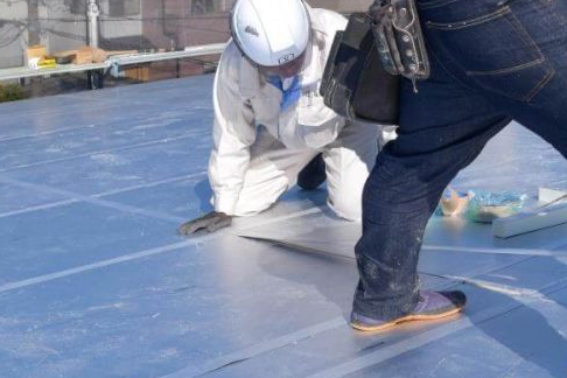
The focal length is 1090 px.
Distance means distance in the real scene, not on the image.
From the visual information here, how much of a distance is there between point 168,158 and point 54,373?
2.84 m

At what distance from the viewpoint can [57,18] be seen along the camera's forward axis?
9114mm

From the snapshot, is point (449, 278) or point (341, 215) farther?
point (341, 215)

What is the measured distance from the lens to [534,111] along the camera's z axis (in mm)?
2254

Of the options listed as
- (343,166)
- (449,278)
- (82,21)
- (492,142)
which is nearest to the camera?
(449,278)

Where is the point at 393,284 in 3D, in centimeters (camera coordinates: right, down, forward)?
(29, 25, 288)

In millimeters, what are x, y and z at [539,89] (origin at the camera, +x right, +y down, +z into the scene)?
(527, -205, 2206)

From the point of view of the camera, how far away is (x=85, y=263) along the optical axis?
3.86 meters

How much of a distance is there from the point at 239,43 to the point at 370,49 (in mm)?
1160

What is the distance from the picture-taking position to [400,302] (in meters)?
2.92

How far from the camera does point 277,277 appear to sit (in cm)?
353

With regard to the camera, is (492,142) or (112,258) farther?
(492,142)

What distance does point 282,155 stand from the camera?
431cm

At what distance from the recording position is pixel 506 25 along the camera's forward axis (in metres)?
2.21

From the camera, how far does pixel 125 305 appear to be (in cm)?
339

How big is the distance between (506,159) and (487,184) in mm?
559

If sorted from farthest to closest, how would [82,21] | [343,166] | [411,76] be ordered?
[82,21]
[343,166]
[411,76]

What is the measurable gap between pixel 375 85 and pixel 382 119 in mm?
91

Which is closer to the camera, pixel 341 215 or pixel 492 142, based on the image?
pixel 341 215

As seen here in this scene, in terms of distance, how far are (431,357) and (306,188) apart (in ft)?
6.52

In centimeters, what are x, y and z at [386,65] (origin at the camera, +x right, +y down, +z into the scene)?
(23, -28, 242)

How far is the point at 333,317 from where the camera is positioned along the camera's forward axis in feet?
10.2

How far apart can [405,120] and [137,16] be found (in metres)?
7.39
